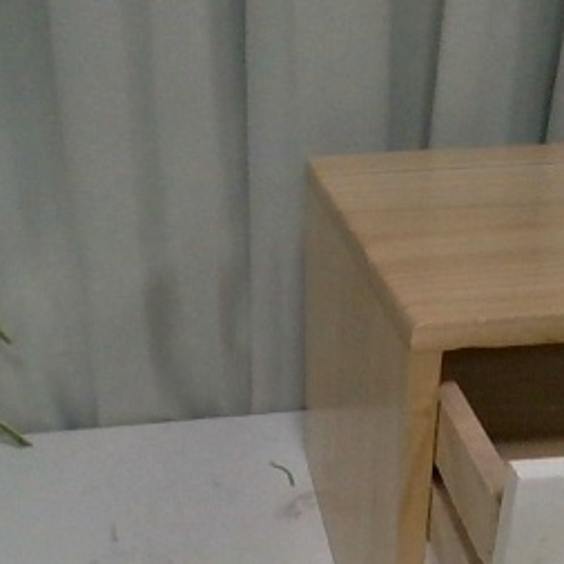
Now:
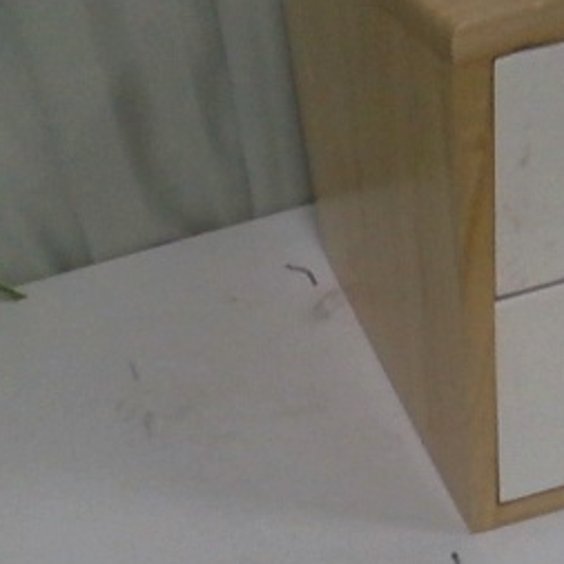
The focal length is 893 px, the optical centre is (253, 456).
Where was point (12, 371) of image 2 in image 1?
[4, 511]
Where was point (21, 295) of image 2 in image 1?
[27, 443]
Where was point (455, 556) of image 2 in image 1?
out of view
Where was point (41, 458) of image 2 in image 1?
out of view
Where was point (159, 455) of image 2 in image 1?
out of view
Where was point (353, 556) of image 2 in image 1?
out of view
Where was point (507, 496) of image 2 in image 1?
out of view
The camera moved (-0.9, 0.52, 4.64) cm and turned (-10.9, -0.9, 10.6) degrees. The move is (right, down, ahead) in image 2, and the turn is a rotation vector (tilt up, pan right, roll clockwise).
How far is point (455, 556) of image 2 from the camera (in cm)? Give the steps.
In image 1: out of view, so can't triangulate
Estimated depth ≈ 36.5 cm
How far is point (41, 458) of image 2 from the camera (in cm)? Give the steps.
In image 1: out of view, so can't triangulate
Estimated depth ≈ 46.7 cm
